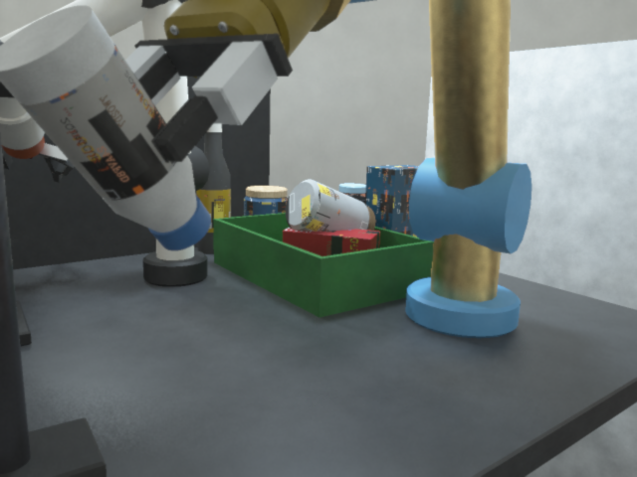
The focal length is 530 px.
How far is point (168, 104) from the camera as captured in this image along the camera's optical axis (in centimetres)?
71.7

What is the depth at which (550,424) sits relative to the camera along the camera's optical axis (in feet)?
1.412

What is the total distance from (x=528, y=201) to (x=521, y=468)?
1.091 feet

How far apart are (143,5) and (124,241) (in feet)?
2.203

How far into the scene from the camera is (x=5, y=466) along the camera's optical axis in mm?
327

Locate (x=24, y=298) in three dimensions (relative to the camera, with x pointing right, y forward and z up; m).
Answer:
(-0.381, 0.685, -0.078)

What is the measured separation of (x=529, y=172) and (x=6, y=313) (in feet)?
1.770

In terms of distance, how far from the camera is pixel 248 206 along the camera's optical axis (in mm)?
953

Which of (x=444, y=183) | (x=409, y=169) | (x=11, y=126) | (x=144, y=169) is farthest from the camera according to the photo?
(x=409, y=169)

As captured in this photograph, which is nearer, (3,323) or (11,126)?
(3,323)

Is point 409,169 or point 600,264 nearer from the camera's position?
point 409,169

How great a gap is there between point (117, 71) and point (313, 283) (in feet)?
1.534

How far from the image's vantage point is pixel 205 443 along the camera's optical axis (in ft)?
1.280

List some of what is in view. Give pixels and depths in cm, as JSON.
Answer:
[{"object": "bottle", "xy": [103, 122], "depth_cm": 21.1}, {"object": "jar", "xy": [325, 210], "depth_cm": 75.5}]

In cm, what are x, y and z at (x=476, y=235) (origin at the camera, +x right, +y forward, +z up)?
(17.7, 59.4, 0.4)

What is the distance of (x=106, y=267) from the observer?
2.747 feet

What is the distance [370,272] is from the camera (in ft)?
2.262

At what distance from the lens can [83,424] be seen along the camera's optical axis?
1.256 feet
